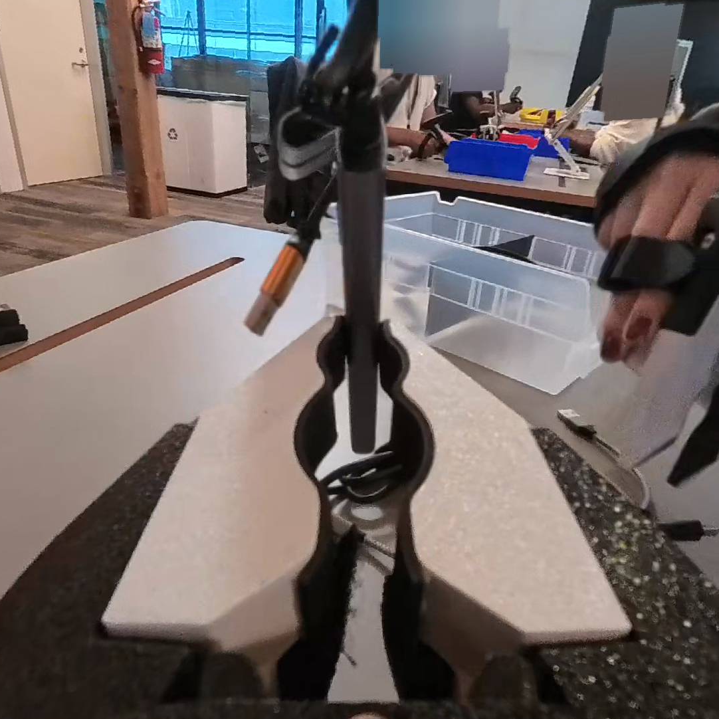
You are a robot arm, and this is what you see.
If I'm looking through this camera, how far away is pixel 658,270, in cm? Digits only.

22.4

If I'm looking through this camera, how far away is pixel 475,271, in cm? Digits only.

44.1

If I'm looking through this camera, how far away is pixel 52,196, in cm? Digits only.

408.9

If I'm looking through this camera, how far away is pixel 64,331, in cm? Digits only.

47.3

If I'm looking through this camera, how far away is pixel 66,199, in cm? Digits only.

406.2

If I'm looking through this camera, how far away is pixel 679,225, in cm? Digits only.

23.5

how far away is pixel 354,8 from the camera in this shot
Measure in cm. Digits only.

8.0

